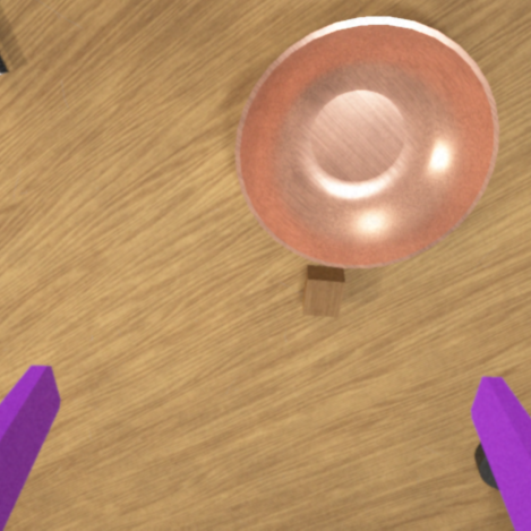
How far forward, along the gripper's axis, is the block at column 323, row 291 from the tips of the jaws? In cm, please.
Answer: 23.3 cm
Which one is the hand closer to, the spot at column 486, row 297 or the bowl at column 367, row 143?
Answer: the bowl at column 367, row 143
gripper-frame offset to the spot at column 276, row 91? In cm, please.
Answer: 0.1 cm to the right, 1.8 cm up, 22.8 cm forward
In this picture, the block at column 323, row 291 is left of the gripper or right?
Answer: right
